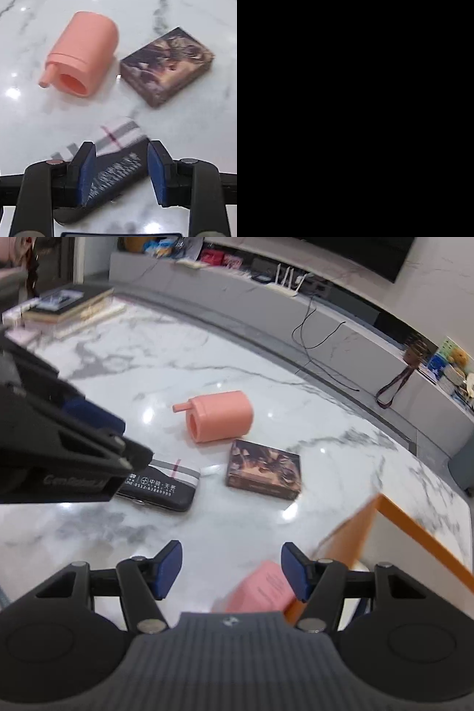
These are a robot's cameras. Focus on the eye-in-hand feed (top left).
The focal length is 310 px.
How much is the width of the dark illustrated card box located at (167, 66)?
2.4 inches
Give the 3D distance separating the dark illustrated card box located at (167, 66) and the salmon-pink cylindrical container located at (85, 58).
3.4 inches
